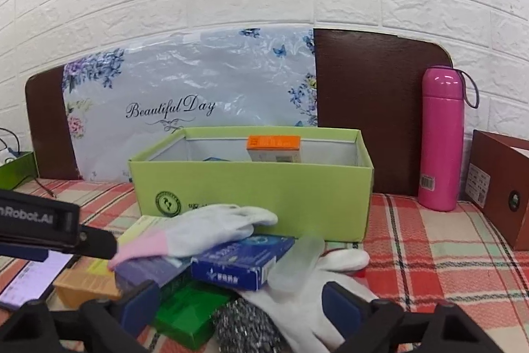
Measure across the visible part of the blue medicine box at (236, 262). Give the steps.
Actual span ~ 6.5 cm
Opposite edges: (191, 262), (275, 262)
Apparent span = 275 - 191 = 84 px
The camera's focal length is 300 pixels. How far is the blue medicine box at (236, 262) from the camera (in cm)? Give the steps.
Distance = focal length * actual span / apparent span = 300 * 6.5 / 84 = 23.2 cm
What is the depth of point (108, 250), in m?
0.17
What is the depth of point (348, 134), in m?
0.41
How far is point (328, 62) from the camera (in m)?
0.38
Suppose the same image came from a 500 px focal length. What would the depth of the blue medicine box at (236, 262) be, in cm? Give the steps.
Distance = focal length * actual span / apparent span = 500 * 6.5 / 84 = 38.7 cm
